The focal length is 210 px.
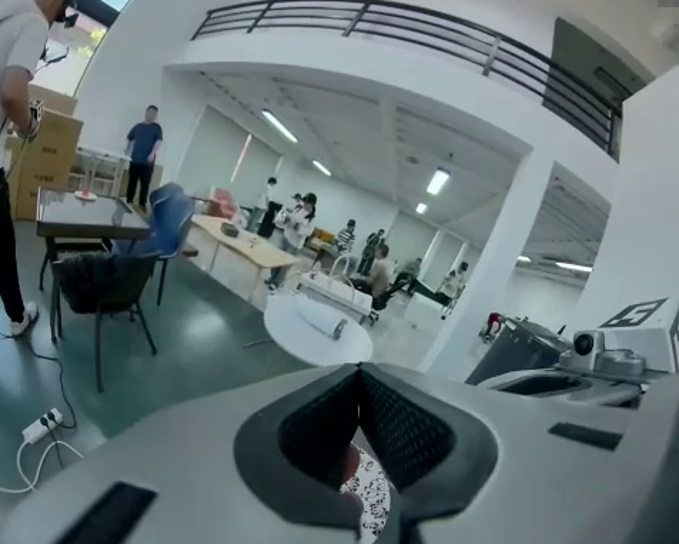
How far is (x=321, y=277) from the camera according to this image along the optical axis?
2128 mm

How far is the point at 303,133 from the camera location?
4.334m

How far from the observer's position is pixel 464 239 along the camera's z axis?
191.52 inches

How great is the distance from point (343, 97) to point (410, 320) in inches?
169.91

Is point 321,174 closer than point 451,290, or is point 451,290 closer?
point 451,290

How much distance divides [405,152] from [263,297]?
10.217 feet

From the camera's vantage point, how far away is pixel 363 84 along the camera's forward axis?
1.598 m

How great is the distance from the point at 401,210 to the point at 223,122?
4.704 meters

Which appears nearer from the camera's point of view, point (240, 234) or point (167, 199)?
point (167, 199)

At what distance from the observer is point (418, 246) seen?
16.879 ft

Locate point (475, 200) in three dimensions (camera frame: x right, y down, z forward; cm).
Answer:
(252.4, -131.0, 341.7)

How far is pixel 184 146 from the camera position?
11.442ft

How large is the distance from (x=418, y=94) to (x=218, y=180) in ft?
16.310

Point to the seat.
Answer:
(371,504)

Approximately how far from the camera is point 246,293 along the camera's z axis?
279.4 cm

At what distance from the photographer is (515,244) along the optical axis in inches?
53.96

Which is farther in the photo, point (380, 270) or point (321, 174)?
point (321, 174)

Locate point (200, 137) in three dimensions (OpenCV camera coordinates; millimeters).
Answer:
(-2996, -2748, 3680)
